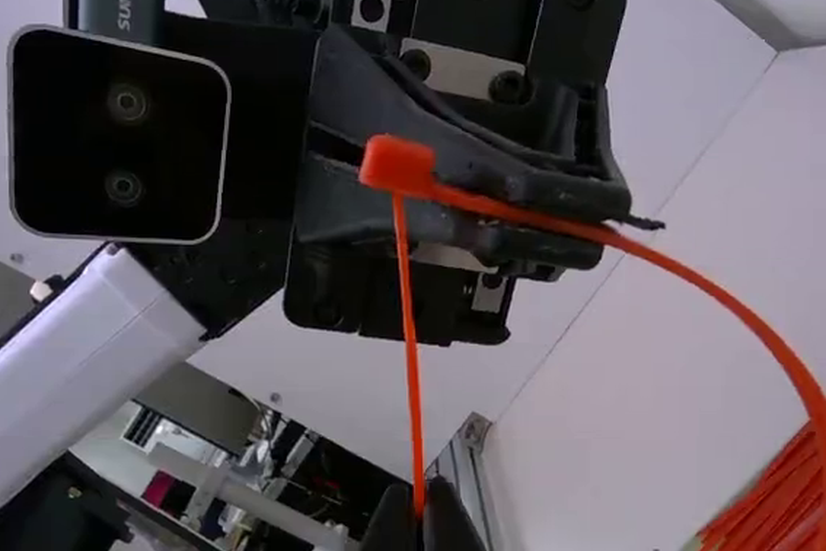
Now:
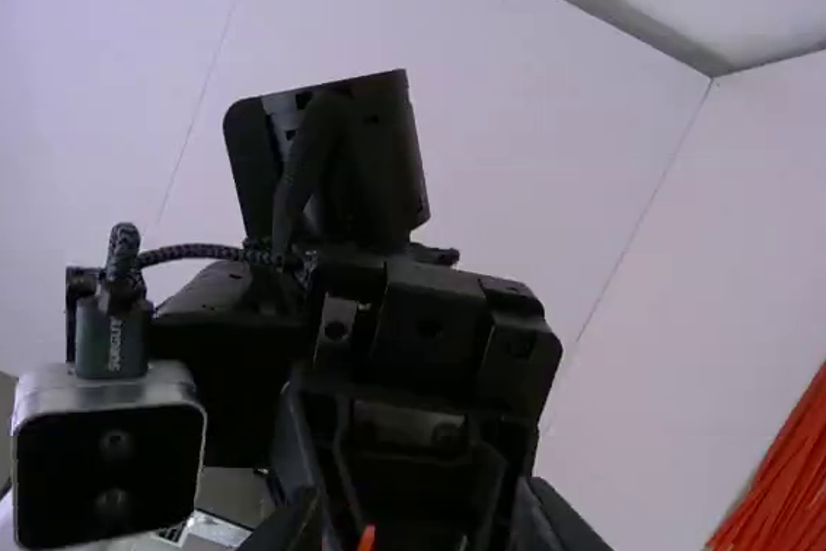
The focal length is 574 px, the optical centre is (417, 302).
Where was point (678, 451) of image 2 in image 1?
[679, 435]
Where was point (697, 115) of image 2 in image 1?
[755, 91]
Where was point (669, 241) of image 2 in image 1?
[702, 219]
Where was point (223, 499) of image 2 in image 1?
[199, 413]
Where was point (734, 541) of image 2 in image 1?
[728, 535]
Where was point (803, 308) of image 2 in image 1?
out of view
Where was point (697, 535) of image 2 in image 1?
[687, 523]
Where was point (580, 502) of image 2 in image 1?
[565, 470]
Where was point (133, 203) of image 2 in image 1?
hidden
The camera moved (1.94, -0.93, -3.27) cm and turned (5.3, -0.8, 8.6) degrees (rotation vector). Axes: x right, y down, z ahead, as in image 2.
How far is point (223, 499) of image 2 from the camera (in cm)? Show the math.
Same point in image 1: (199, 413)
Lens distortion: small
Without the rotation = (199, 413) rotated by (-5.3, 0.8, -8.6) degrees = (226, 500)
Disparity in x = 226 - 223 = 3 px, too small to triangulate
Depth: about 165.8 cm
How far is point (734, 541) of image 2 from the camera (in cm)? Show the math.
Same point in image 1: (728, 535)
Lens distortion: small
Without the rotation = (728, 535) rotated by (-5.3, 0.8, -8.6) degrees = (788, 548)
Disparity in x = 788 - 734 = 54 px
Pixels from centre = 788 - 417 = 371 px
Depth = (focal length * move right - pixels from centre * move ahead) / disparity = (574 * 1.94 - 371 * (-3.27)) / 54 = (1113.56 - (-1213.17)) / 54 = 2326.73 / 54 = 43.1 cm
